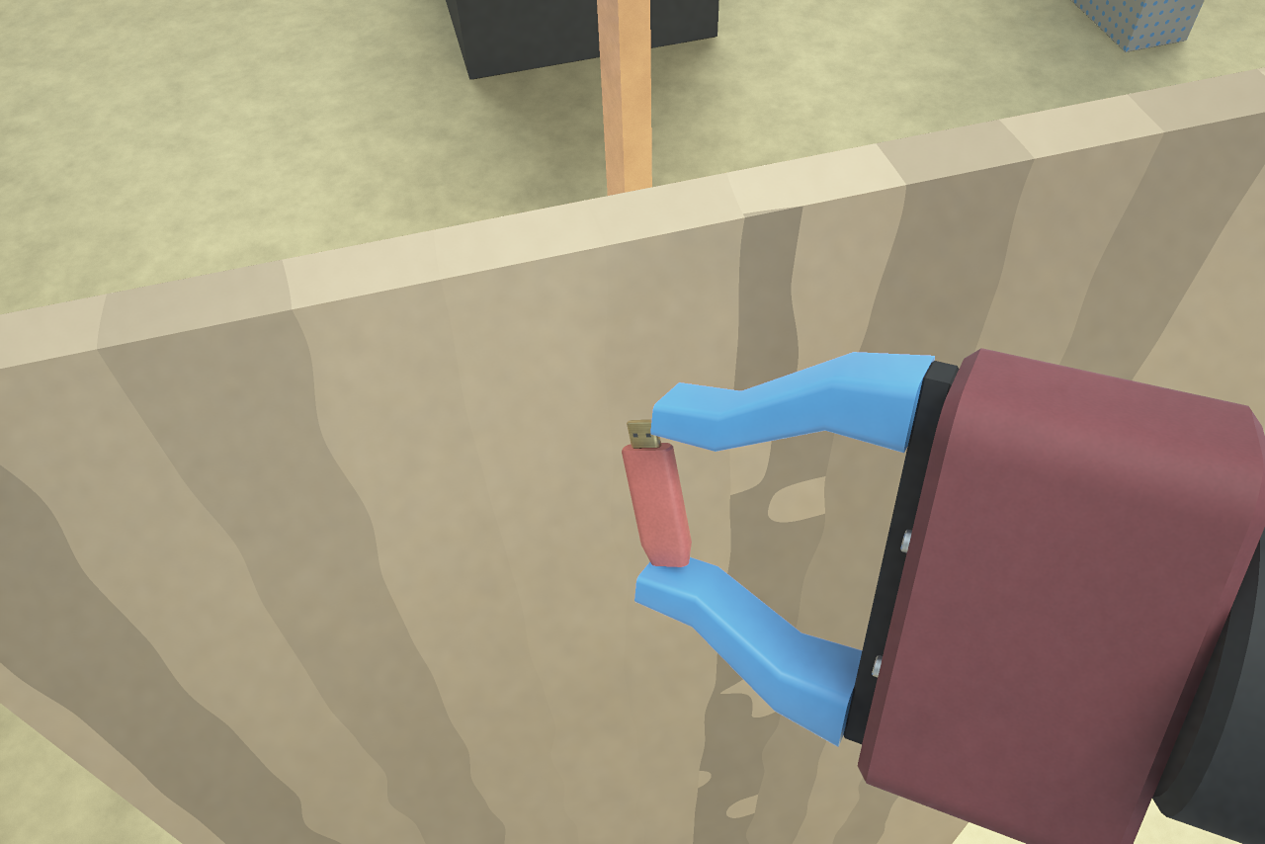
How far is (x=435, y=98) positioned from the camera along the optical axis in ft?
6.747

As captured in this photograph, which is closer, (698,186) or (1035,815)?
(1035,815)

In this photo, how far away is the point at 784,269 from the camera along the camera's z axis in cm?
29.7

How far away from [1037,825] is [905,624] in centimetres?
5.5

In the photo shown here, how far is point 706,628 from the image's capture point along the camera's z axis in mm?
258

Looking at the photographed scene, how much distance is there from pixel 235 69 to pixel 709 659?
2.052 meters

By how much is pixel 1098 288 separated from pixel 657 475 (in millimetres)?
189

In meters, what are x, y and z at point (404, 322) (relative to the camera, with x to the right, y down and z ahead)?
(-0.062, -0.027, 0.273)

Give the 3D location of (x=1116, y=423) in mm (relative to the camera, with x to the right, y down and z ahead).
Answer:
(93, 0, 193)

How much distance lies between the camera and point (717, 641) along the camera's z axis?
257 mm

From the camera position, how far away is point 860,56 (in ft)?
6.933

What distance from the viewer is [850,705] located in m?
0.252

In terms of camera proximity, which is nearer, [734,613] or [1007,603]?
[1007,603]

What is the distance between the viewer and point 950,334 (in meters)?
0.344

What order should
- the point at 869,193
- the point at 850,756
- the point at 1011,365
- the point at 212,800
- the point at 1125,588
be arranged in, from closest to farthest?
the point at 1125,588 < the point at 1011,365 < the point at 869,193 < the point at 212,800 < the point at 850,756

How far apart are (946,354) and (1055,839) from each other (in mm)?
175

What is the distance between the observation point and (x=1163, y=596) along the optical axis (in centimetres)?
19.2
